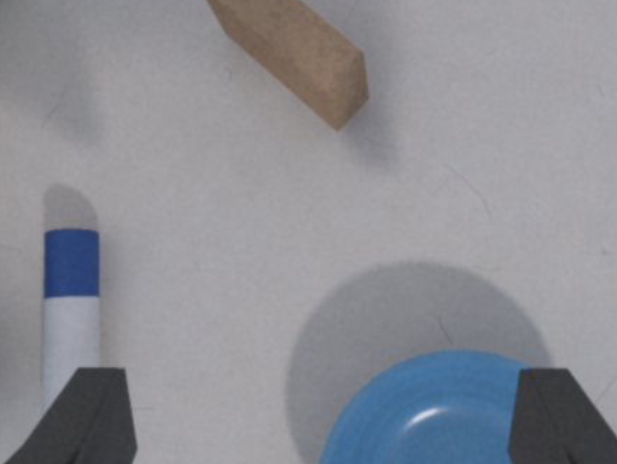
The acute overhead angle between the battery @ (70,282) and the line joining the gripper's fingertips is 86°.
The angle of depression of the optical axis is 78°.
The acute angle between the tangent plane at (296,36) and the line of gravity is 90°.
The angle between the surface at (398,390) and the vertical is 31°.
